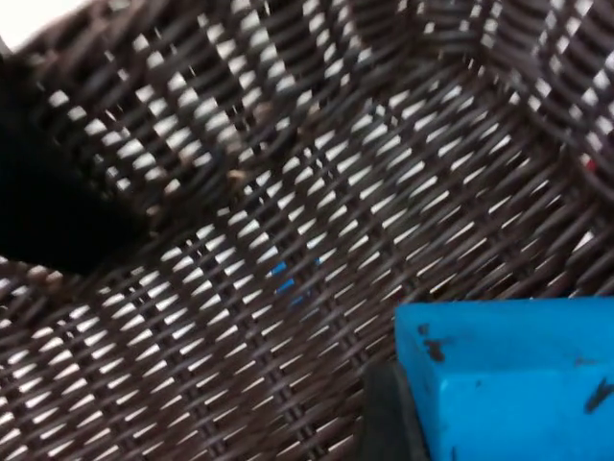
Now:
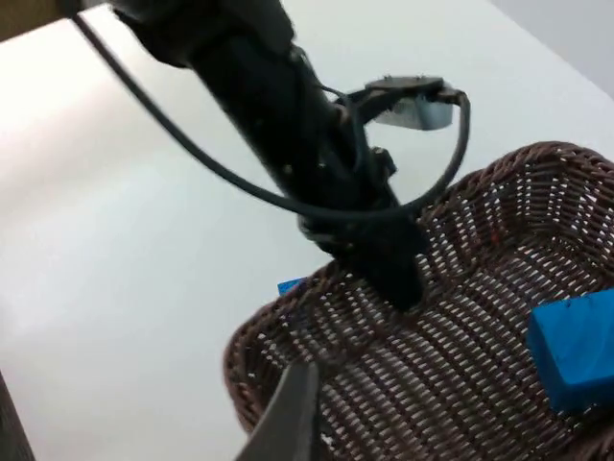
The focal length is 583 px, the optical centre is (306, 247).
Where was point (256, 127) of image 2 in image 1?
moved
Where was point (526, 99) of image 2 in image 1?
out of view
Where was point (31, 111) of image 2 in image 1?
out of view
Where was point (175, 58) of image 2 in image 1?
moved
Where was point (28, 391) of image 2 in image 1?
out of view
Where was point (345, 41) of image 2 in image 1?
out of view
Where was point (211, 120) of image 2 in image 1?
out of view
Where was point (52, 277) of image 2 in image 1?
out of view
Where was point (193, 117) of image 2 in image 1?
out of view
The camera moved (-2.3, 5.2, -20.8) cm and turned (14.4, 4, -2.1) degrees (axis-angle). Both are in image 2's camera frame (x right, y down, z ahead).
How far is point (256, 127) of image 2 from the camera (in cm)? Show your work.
Match in image 1: it moved, so can't triangulate
Estimated depth ~ 30.9 cm
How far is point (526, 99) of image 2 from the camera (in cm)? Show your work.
Match in image 1: out of view, so can't triangulate
Estimated depth ~ 67.4 cm
